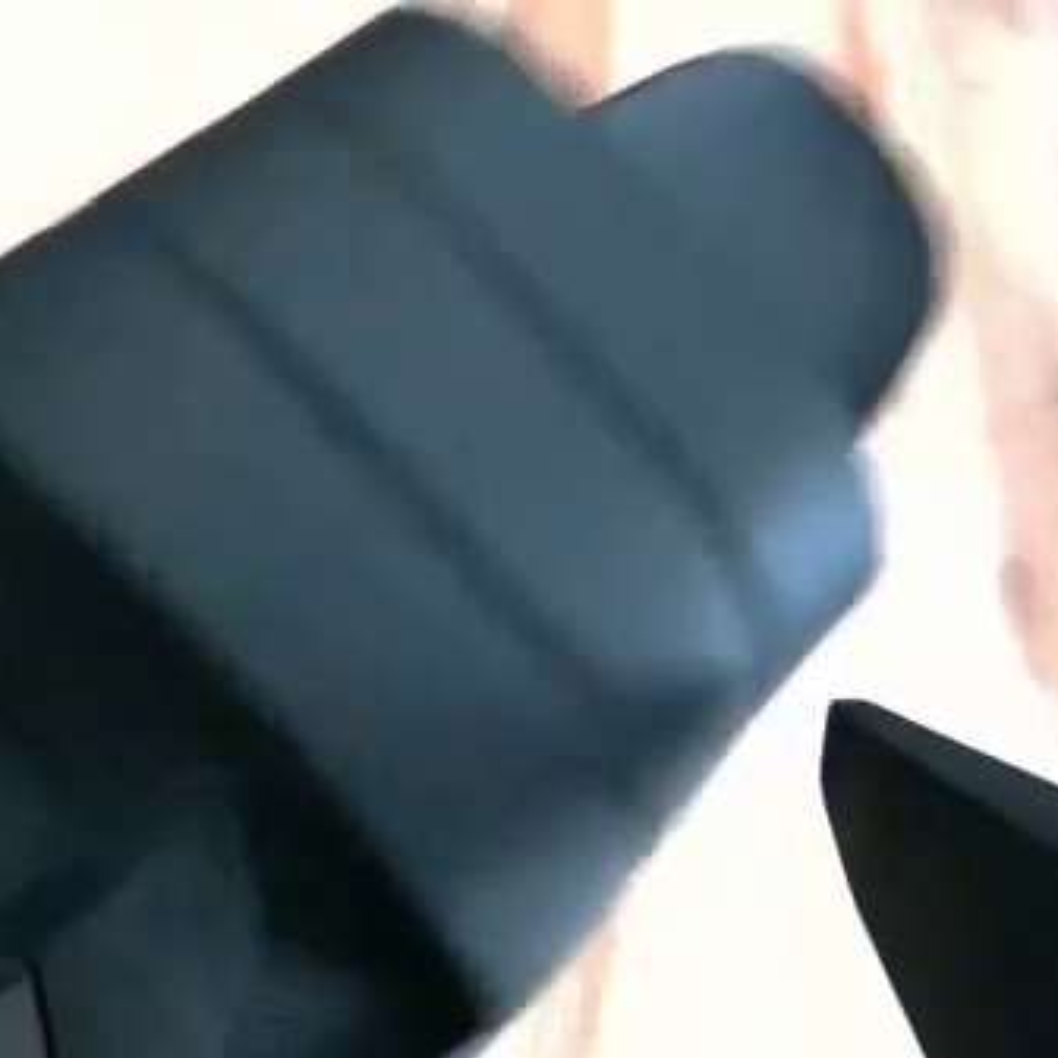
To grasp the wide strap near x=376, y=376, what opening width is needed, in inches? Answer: 3.2 inches
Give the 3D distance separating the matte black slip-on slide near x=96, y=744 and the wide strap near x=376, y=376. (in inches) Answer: 2.1 inches
